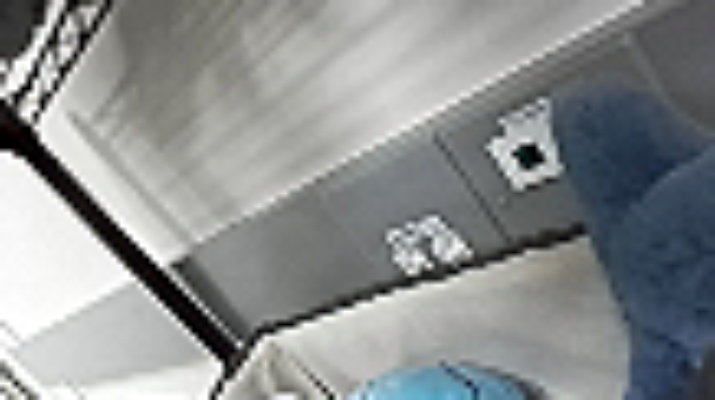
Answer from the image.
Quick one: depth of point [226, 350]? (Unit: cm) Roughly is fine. 64 centimeters
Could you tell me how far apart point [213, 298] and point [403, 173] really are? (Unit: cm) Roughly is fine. 36 centimeters
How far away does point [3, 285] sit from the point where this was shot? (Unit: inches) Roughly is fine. 44 inches
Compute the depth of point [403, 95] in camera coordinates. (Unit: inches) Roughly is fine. 15 inches
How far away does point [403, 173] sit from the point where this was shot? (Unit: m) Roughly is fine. 0.37 meters
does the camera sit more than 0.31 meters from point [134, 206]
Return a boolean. true
